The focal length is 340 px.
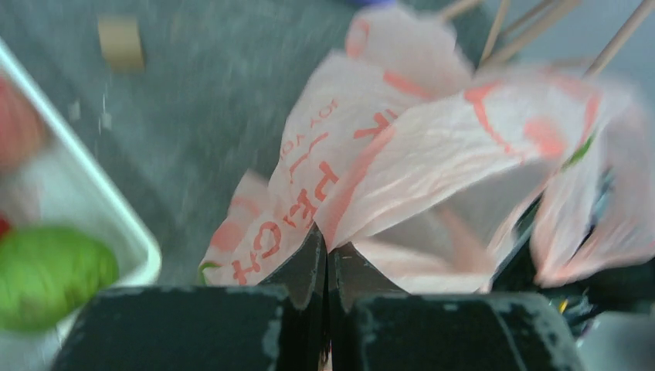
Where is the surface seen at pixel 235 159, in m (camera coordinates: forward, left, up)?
(0.332, 0.097, 0.027)

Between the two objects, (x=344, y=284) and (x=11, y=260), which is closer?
(x=344, y=284)

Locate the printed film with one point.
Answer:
(402, 154)

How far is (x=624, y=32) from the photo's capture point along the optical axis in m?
0.376

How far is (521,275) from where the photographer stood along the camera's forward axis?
0.412 metres

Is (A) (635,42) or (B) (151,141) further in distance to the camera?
(A) (635,42)

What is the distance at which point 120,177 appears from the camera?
29.0 centimetres

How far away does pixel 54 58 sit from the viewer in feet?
0.969

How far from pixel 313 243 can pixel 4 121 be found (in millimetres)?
241

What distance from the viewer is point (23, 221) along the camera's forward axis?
254 mm

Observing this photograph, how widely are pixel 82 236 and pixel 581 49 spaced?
2.264ft

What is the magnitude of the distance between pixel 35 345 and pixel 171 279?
0.310 feet

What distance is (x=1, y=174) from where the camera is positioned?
0.256m

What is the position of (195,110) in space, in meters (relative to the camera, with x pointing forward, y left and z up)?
(0.331, 0.136, 0.075)

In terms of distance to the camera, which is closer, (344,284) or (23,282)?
(344,284)

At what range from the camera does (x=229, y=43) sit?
36.6cm

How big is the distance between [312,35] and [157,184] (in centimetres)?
25.2

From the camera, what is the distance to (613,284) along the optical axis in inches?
12.52
